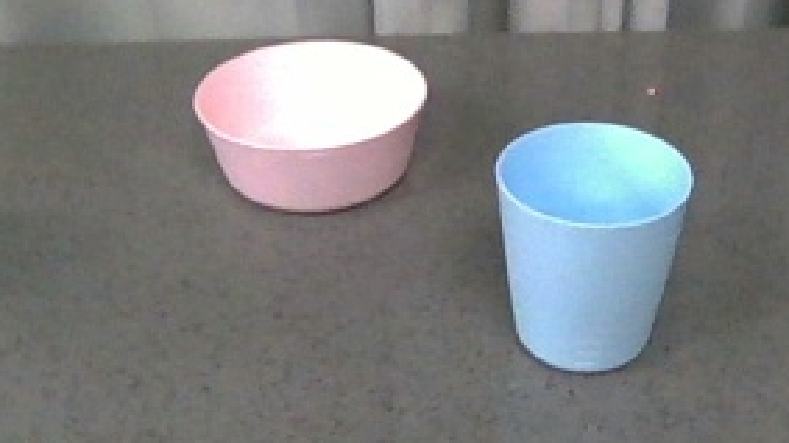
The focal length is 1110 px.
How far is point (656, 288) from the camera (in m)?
0.442
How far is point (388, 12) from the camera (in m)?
0.745
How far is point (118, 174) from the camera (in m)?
0.598
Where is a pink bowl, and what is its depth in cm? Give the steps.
Pixel: (308, 121)
Edge pixels: (202, 125), (416, 125)
Apparent size = 416 - 202 = 214 px
True size ≈ 11.3 cm
Distance from the camera = focal length * true size / apparent size = 1110 * 11.3 / 214 = 58.6 cm
